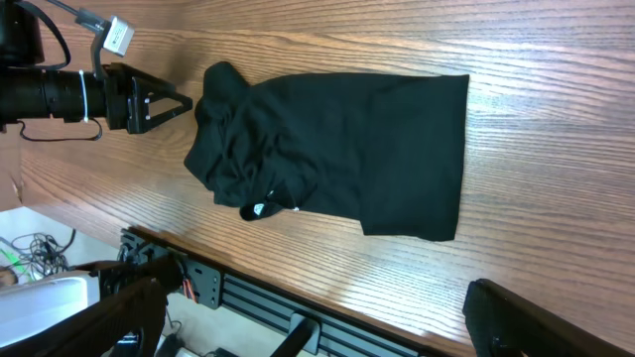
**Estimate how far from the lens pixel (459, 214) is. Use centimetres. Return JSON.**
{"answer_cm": 37.4}

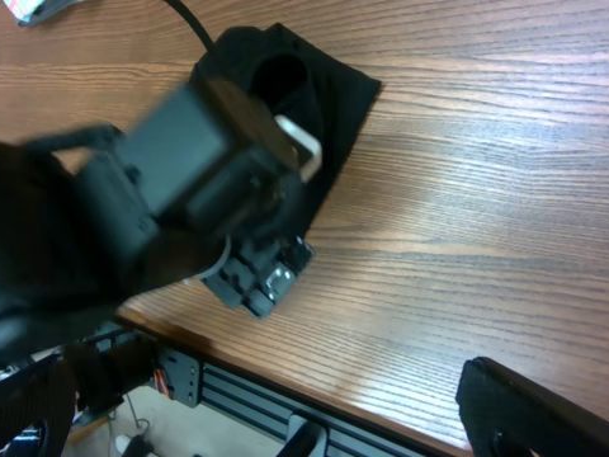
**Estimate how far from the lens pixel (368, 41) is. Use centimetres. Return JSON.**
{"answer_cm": 40.6}

